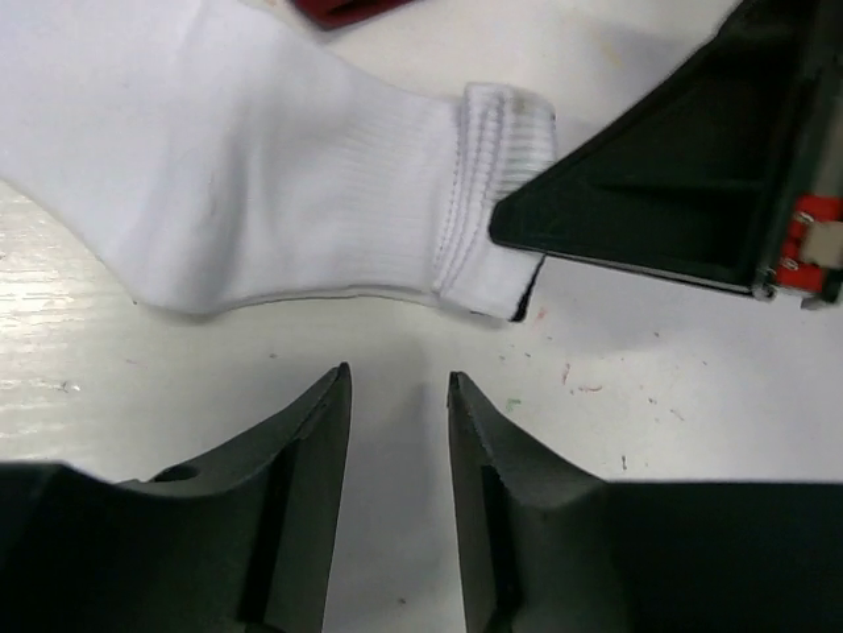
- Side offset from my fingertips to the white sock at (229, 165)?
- Left: 47 millimeters
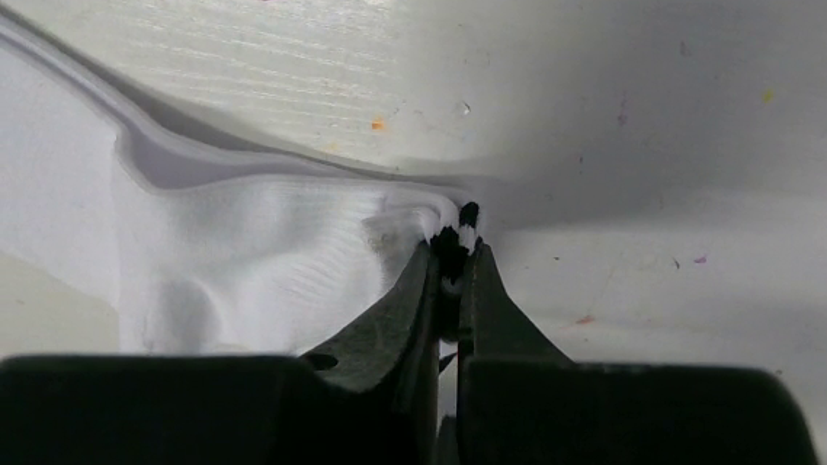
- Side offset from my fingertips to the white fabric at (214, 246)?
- Left: 68 millimeters
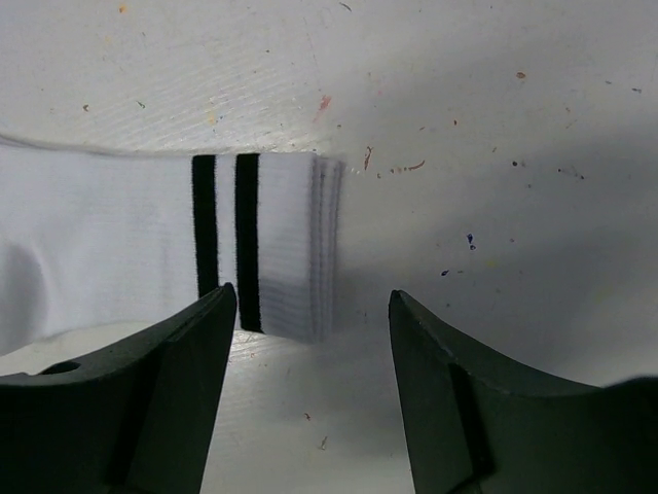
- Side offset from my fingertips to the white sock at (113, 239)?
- Left: 91 millimeters
